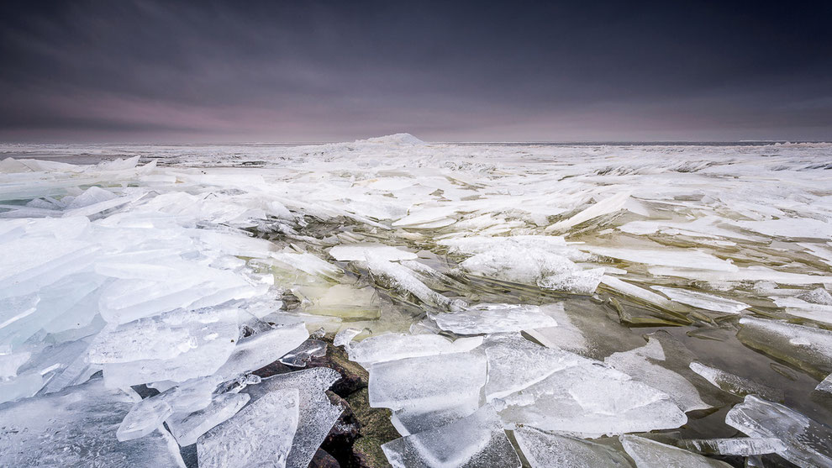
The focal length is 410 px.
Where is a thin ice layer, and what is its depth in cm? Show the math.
Position in the image: (591, 403)
Edges: (493, 400), (683, 412)
Apparent span = √((683 - 493)² + (412 - 400)²) = 190 px
Actual span ≈ 73.9 cm
Depth = focal length × actual span / apparent span = 410 × 73.9 / 190 = 159.5 cm
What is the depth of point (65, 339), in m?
1.67
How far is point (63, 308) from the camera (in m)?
1.73
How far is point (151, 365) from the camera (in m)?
1.55
